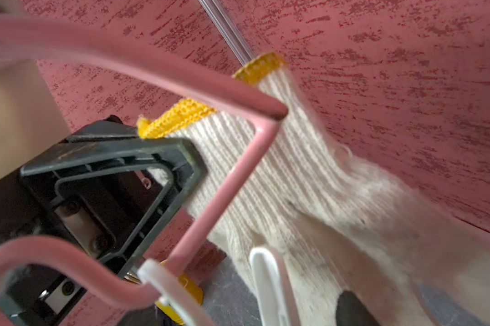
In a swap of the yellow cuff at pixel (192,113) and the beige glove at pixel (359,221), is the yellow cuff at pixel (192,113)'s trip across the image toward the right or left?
right
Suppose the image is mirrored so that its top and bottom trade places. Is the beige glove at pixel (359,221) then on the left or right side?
right
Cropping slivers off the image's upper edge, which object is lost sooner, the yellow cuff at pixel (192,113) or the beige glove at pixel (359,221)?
the yellow cuff
